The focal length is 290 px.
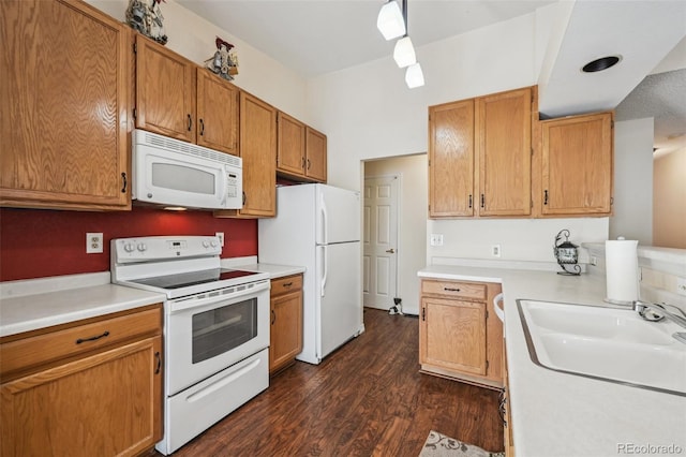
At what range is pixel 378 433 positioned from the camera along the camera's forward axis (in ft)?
5.91

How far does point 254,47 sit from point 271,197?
1.68 meters

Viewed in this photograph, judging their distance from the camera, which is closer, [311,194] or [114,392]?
[114,392]

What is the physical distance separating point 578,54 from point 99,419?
2.95 metres

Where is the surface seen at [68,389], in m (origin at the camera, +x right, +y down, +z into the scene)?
(-1.20, 0.70, 1.28)

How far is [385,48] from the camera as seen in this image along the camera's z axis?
314cm

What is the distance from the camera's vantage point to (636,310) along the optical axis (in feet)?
4.04

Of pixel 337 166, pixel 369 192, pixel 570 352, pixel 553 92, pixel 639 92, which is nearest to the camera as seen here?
pixel 570 352

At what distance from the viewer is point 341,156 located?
3580mm

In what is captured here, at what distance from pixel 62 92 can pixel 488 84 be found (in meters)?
3.12

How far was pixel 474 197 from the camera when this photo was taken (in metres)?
2.48

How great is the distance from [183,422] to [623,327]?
2231 mm

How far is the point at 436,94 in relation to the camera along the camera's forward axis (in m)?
3.01

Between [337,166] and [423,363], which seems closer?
[423,363]

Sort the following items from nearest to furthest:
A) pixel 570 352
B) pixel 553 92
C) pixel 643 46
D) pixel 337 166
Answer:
pixel 570 352 → pixel 643 46 → pixel 553 92 → pixel 337 166

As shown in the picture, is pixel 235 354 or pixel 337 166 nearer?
pixel 235 354

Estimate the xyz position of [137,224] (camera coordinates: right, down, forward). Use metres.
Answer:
(-1.45, -0.03, 2.08)

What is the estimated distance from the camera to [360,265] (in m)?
3.43

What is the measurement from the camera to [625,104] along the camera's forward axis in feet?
8.47

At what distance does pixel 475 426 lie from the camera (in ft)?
6.09

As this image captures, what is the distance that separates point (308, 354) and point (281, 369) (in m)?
0.28

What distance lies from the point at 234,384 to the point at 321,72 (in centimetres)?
348

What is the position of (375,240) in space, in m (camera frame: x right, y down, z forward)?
(0.50, 0.19, 4.49)
